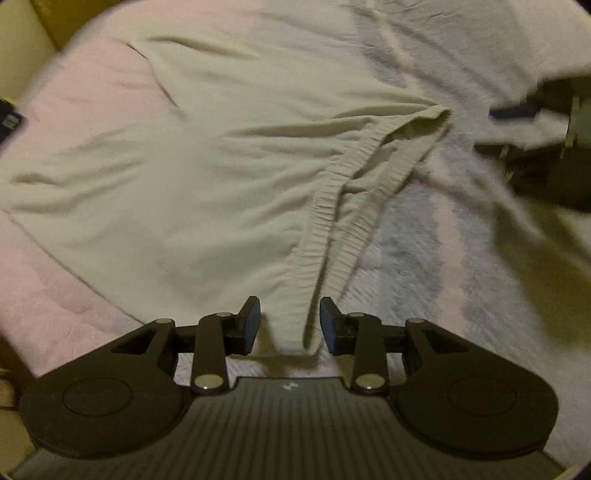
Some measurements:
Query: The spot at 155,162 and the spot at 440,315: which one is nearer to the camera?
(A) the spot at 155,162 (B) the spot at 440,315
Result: B
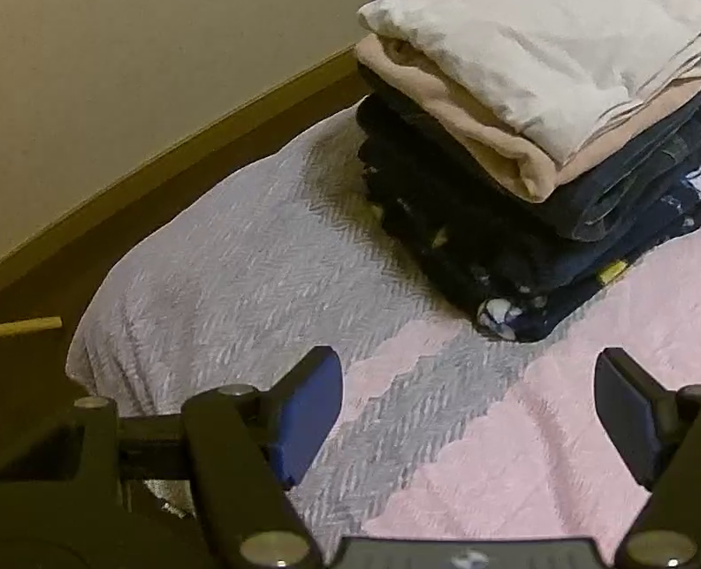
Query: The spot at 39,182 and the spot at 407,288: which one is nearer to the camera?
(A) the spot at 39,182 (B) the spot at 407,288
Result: B
